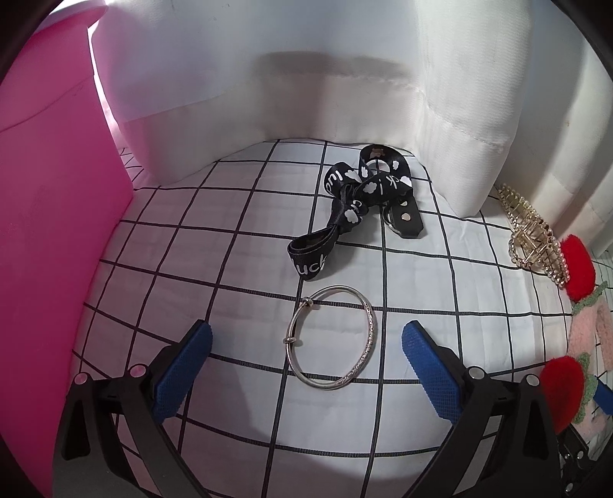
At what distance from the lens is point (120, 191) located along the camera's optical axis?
0.479ft

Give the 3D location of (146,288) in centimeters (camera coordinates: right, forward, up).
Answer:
(-10.2, 12.3, -2.0)

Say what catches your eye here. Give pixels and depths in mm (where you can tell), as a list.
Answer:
- pink box (53, 214)
- silver bangle (333, 337)
- grid-patterned cloth (172, 268): 131 mm

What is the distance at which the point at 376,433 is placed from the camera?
83 mm

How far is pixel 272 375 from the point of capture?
0.329ft

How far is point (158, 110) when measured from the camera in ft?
0.410

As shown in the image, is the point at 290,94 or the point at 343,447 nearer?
the point at 343,447

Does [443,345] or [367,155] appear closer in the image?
[443,345]

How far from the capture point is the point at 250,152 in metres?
0.195

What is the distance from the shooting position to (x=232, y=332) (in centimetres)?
11.1

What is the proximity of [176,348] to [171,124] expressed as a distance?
0.160 m

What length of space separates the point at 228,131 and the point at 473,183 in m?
0.199

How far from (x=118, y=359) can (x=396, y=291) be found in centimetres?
17.1

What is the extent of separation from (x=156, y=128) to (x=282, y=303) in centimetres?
16.4

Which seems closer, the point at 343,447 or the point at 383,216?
the point at 343,447

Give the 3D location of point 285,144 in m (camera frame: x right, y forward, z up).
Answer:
(-0.020, 0.201, 0.104)

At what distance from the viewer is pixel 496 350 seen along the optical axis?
3.86 inches

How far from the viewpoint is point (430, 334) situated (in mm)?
108
